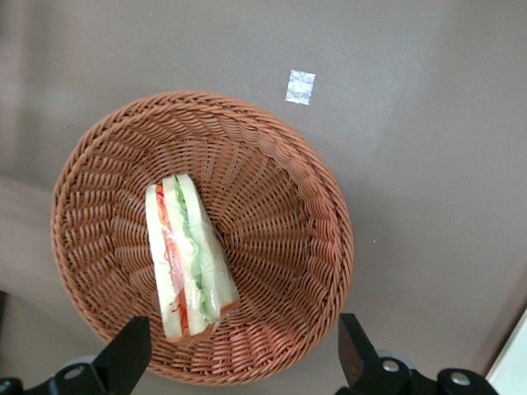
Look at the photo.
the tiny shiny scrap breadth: 1 inch
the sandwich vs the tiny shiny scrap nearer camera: The sandwich
